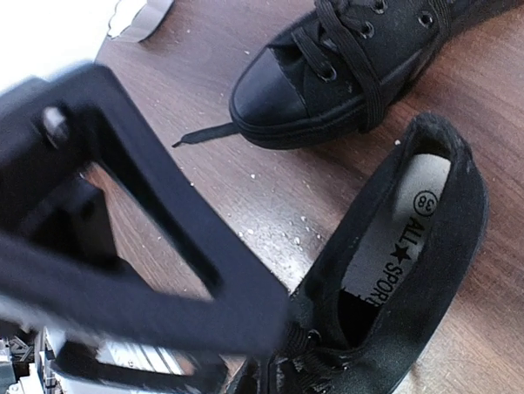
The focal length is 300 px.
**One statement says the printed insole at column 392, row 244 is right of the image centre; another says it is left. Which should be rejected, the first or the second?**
The second.

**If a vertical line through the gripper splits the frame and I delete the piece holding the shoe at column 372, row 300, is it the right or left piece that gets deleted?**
Right.

